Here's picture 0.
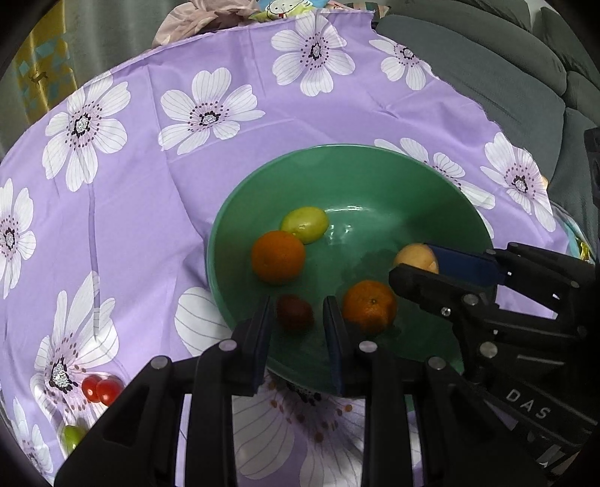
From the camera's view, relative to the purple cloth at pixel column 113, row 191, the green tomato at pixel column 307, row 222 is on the right.
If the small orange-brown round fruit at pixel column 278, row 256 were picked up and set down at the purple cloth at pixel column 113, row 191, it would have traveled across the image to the left.
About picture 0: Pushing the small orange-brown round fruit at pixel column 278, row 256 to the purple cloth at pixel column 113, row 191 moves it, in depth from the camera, farther
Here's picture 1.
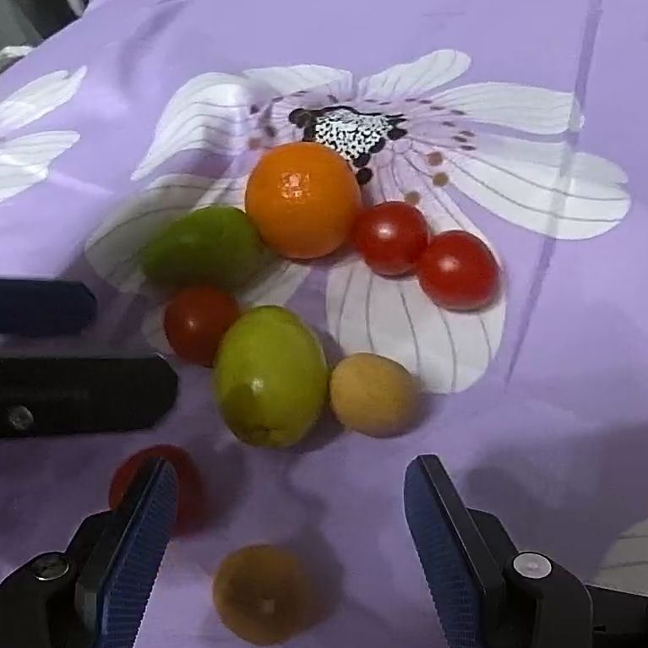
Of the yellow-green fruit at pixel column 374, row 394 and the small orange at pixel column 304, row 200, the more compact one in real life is the yellow-green fruit.
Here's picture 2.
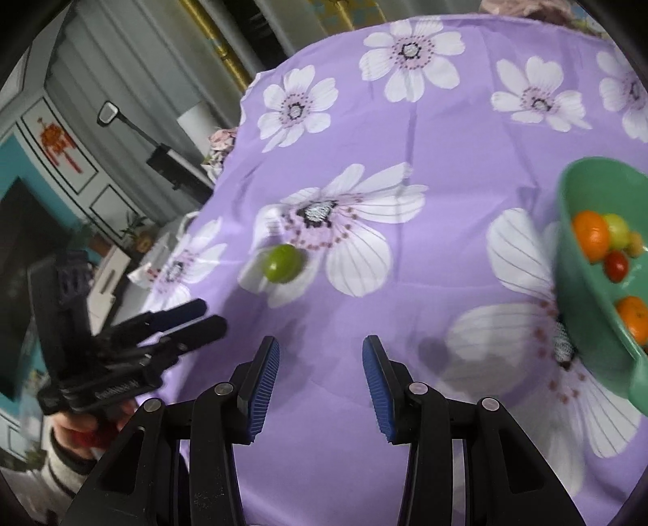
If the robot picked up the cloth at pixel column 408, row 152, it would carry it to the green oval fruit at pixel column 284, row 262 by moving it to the left in the frame.
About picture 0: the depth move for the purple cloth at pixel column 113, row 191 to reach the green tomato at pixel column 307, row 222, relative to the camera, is closer
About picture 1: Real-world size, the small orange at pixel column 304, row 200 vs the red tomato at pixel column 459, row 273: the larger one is the small orange.
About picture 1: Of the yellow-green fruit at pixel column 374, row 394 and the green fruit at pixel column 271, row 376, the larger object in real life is the green fruit.
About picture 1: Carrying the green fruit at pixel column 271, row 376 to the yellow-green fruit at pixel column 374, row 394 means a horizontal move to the right in the frame.
